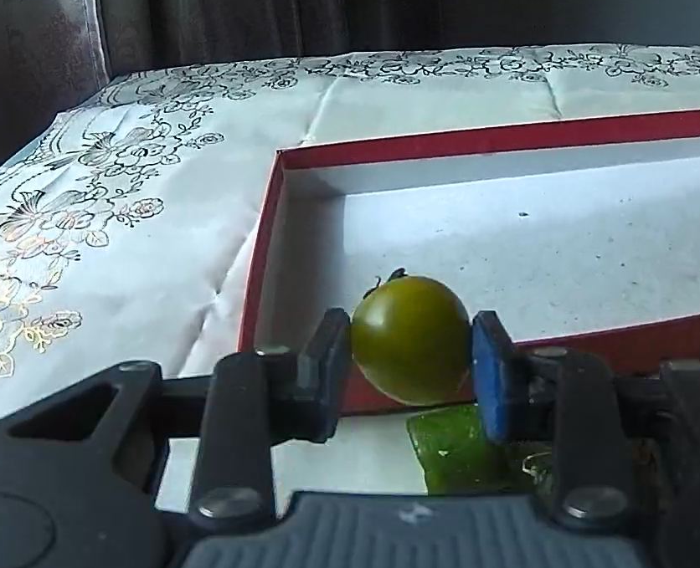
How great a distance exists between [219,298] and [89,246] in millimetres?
116

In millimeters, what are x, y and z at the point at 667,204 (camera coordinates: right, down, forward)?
(190, -43, 339)

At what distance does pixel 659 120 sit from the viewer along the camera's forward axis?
0.367m

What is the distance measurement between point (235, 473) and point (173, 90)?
0.599m

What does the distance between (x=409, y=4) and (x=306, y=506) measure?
4.427 feet

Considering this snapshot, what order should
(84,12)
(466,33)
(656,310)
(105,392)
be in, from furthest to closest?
(466,33) > (84,12) > (656,310) > (105,392)

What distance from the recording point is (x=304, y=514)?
65 mm

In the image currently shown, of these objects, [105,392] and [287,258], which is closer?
[105,392]

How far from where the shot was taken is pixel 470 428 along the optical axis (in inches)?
7.88

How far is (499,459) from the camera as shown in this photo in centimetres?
19.6

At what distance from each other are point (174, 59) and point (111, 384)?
0.748 m

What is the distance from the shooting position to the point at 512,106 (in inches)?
19.14

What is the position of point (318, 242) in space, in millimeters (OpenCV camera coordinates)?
(-18, -23, 350)

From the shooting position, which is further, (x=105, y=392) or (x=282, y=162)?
(x=282, y=162)

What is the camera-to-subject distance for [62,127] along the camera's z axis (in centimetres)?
57.4

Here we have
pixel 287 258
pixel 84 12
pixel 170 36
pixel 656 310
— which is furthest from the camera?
pixel 170 36

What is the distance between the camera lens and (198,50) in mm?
760

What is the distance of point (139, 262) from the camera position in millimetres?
356

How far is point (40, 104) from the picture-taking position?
2.431 ft

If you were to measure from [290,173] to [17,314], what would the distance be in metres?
0.187

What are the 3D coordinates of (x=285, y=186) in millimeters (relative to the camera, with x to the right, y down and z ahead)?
(-40, -59, 381)

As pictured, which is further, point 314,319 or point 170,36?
point 170,36

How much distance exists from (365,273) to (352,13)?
0.986 meters
